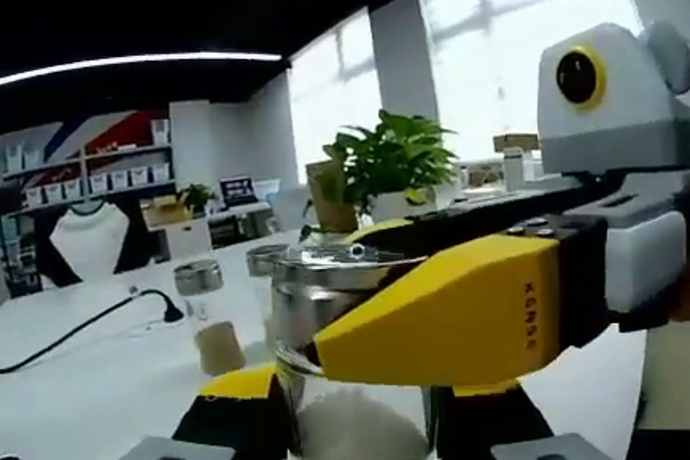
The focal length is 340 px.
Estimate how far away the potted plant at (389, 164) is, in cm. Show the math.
True size ≈ 30.6 cm
Endpoints: (345, 180), (444, 146)
Apparent size = √((444 − 345)² + (180 − 146)²) = 105 px
Distance from the camera = focal length × true size ÷ apparent size = 340 × 30.6 ÷ 105 = 99.1 cm
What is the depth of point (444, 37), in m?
2.470
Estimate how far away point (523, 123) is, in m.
2.143
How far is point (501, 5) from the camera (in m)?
2.006
